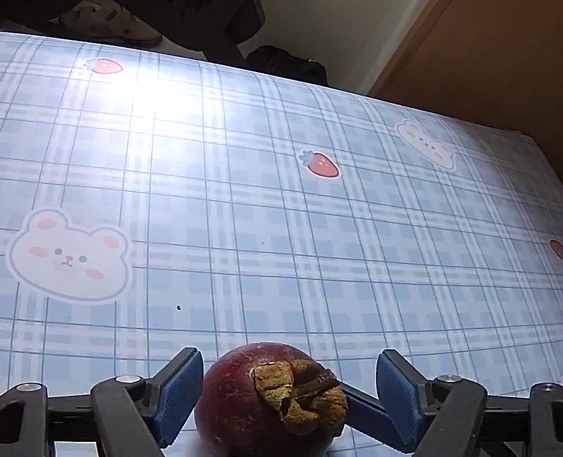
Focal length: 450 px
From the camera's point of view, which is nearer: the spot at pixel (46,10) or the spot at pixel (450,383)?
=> The spot at pixel (450,383).
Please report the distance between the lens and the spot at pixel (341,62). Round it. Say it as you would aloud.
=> Forty-six inches.
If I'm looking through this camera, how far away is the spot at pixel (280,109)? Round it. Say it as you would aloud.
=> Fourteen inches.
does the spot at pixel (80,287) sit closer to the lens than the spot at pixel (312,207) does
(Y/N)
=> Y.
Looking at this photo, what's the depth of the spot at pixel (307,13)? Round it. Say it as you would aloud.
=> Forty-three inches.
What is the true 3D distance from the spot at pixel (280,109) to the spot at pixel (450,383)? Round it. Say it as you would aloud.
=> Eleven inches.
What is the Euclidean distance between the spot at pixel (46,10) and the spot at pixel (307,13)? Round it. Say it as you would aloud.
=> Twenty-six inches.
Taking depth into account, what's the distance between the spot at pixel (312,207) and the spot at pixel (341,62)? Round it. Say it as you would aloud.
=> Thirty-nine inches.
